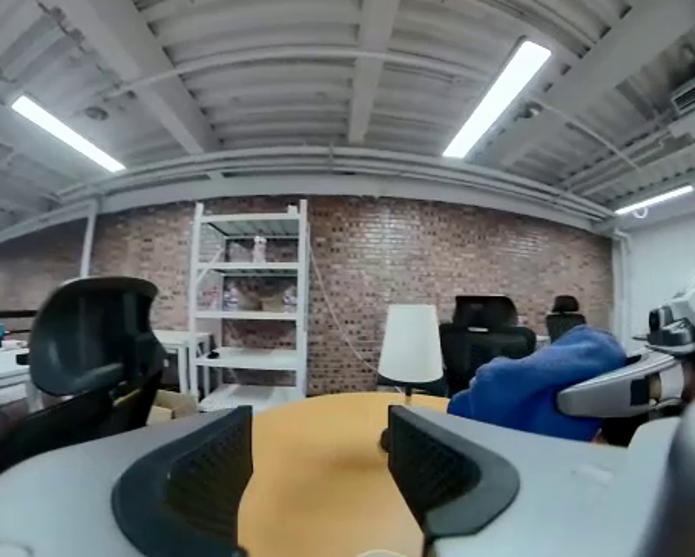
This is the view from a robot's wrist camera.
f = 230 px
Which has the larger distance to the camera, pixel <419, 103> or pixel <484, 187>? Return JSON.
=> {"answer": "pixel <484, 187>"}
Which has the larger distance to the camera, pixel <264, 342> or pixel <290, 396>? Return JSON.
=> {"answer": "pixel <264, 342>"}
Depth reading at pixel <210, 376>? [feet] Return JSON.
=> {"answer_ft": 6.8}
Guess how far pixel <315, 149> is from the lens. [feet] Return JSON.
=> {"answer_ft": 6.9}
I want to know how far pixel <137, 250> is from the camera. [feet] Return JSON.
=> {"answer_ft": 7.2}
How far apart, point to point, are pixel <210, 376> and pixel <137, 250>? [feet] Return JSON.
=> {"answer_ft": 6.0}
Between pixel <315, 149> and pixel <484, 187>, what's the distance? [feet] Return JSON.
=> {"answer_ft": 6.7}
